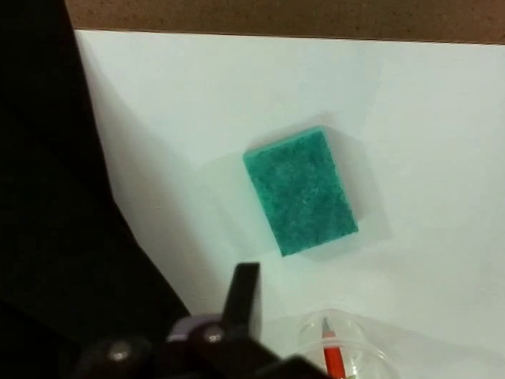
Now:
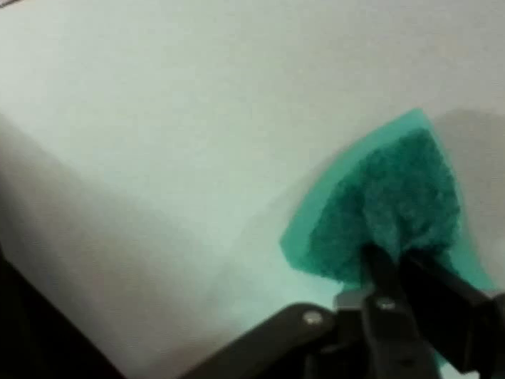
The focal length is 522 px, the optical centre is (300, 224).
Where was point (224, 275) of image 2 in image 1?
[198, 188]
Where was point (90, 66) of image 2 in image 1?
[163, 72]
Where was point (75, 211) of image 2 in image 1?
[131, 137]
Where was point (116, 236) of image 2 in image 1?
[148, 155]
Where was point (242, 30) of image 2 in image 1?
[241, 80]
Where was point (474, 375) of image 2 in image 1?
on the gripper
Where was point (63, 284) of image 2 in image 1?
[111, 172]
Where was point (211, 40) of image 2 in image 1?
[226, 80]
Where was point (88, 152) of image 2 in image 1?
[148, 111]
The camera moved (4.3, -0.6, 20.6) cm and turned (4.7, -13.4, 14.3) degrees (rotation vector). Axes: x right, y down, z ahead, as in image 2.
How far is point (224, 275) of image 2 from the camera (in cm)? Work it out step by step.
In image 1: (198, 188)
Lens distortion: small
Corrected for the turn = (198, 188) rotated by (-4.7, 13.4, -14.3) degrees = (320, 242)
Disparity in x = 320 - 224 = 96 px
Pixels from centre = 320 - 300 = 20 px
Depth = (focal length * move right - pixels from centre * move ahead) / disparity = (522 * 4.3 - 20 * 20.6) / 96 = (2244.6 - 412) / 96 = 1832.6 / 96 = 19.1 cm
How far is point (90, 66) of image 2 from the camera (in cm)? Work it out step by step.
In image 1: (163, 72)
Lens distortion: small
Corrected for the turn = (163, 72) rotated by (-4.7, 13.4, -14.3) degrees = (262, 144)
Disparity in x = 262 - 90 = 172 px
Pixels from centre = 262 - 300 = -38 px
Depth = (focal length * move right - pixels from centre * move ahead) / disparity = (522 * 4.3 - (-38) * 20.6) / 172 = (2244.6 - (-782.8)) / 172 = 3027.4 / 172 = 17.6 cm
